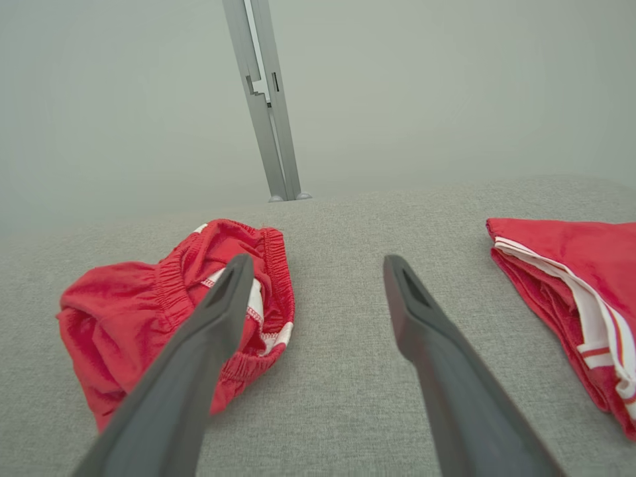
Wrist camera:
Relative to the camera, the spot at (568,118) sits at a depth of 25.4 inches.
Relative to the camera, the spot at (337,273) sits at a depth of 12.0 inches.
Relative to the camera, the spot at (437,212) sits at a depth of 15.1 inches.
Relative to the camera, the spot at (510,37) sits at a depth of 22.7 inches.
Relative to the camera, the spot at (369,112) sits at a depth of 26.1 inches.
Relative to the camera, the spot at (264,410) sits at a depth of 8.2 inches.
